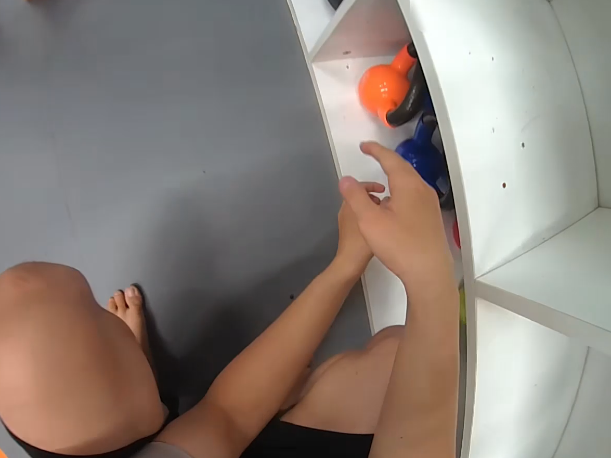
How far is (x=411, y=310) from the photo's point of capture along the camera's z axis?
0.709 feet

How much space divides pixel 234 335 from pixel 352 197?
0.375 m

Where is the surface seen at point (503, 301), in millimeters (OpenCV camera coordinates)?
(168, 60, 227)

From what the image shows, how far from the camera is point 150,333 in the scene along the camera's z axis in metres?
0.509

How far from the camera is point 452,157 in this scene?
26.1cm

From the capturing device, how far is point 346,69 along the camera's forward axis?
0.534 m

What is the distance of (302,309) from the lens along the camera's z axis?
351 millimetres

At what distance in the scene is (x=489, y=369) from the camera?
1.001 feet

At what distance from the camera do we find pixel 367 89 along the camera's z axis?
504 mm

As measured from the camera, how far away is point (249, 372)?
1.034 feet

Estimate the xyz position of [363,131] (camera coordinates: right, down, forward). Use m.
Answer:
(0.106, -0.178, 0.555)

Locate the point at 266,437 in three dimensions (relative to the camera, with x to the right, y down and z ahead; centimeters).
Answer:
(-5.1, 28.4, 36.7)

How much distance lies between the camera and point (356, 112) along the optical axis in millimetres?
552
